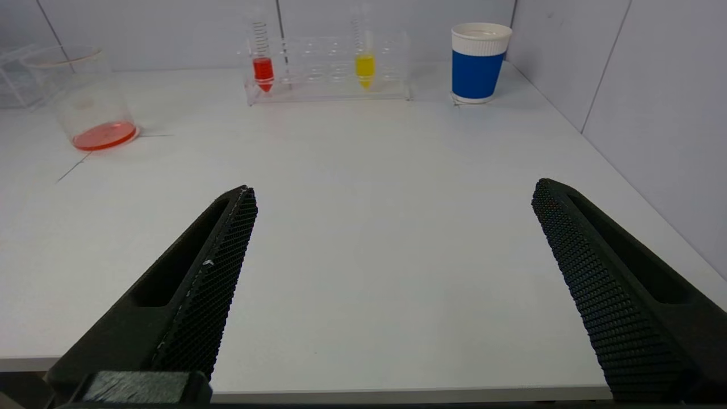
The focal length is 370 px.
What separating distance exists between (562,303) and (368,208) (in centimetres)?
17.3

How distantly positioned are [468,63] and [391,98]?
0.116 meters

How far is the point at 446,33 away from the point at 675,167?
45.0 cm

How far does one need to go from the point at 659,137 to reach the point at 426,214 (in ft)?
0.701

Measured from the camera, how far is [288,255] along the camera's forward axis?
29.8 cm

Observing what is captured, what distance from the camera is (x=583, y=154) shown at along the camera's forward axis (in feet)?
1.328

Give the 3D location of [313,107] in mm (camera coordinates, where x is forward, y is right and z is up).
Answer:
(524, -75, 144)

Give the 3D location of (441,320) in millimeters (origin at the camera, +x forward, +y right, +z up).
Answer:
(246, 50, -74)

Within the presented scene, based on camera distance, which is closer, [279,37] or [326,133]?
[326,133]

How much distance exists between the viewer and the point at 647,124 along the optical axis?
1.101ft

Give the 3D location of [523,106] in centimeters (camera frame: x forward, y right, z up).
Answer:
(50.7, 21.6, 14.2)

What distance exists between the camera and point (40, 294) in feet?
0.897

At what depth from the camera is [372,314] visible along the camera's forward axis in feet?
0.824

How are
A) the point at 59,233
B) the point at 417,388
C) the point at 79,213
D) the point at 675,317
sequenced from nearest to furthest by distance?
the point at 675,317 → the point at 417,388 → the point at 59,233 → the point at 79,213

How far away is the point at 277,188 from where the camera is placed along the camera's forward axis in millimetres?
371

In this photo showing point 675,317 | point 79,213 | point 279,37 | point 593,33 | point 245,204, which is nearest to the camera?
point 675,317

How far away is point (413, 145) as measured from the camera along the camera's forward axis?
16.99 inches

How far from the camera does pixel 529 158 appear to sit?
0.402 meters

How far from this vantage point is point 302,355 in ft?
0.753

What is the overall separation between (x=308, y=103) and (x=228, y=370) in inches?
15.77

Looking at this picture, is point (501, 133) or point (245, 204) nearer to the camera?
point (245, 204)

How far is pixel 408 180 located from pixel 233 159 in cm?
20.1
